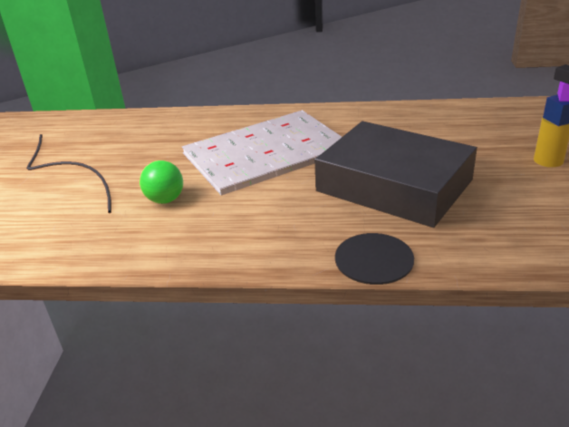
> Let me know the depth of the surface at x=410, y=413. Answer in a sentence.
The camera's distance to the surface at x=410, y=413 comes out to 1458 millimeters.
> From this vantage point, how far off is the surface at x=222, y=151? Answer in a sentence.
The camera is separated from the surface at x=222, y=151 by 1003 millimeters.
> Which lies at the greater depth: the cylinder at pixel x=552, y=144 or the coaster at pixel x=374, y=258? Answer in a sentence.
Given the cylinder at pixel x=552, y=144 and the coaster at pixel x=374, y=258, the farther one from the lens is the cylinder.
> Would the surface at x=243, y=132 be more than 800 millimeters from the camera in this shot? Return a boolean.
True
